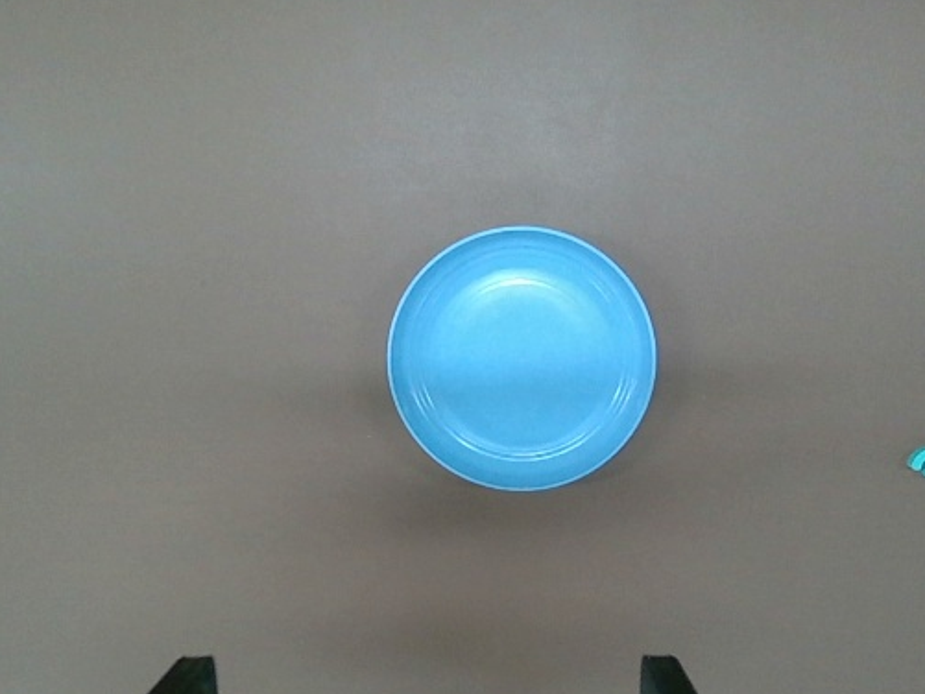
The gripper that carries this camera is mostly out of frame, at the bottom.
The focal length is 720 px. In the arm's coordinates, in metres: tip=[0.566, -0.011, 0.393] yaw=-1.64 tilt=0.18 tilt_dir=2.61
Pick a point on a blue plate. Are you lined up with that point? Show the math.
Blue plate: pixel (521, 338)
Going straight down, the gripper lands at: (505, 354)
Error right in the image ≈ 0.012 m
Error up in the image ≈ 0.011 m
Image right, in the arm's axes = (cos(yaw), sin(yaw)) = (cos(-1.64), sin(-1.64)) = (-0.069, -0.998)
Image up, in the arm's axes = (-sin(yaw), cos(yaw)) = (0.998, -0.069)
Move = error right × image right + error up × image up = 0.012 × (-0.069, -0.998) + 0.011 × (0.998, -0.069) = (0.010, -0.013) m
New position = tip + move = (0.566, -0.011) + (0.010, -0.013) = (0.576, -0.024) m
Length of the move = √(0.010² + (-0.013)²) = 0.016 m
Lined up (within 0.02 m)? 0.016 < 0.02, so yes
